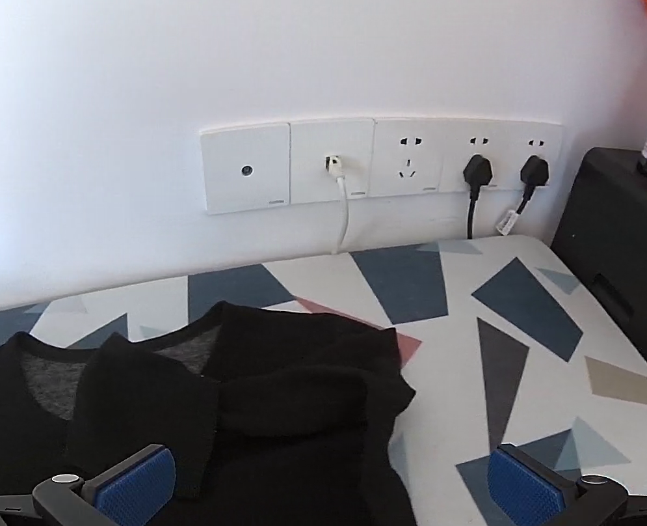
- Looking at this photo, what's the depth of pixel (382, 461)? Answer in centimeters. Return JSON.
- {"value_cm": 32.9}
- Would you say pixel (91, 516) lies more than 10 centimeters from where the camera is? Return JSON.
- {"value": false}
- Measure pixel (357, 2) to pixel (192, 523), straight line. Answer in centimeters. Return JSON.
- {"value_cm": 43.6}
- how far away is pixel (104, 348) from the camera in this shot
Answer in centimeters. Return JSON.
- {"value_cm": 39.5}
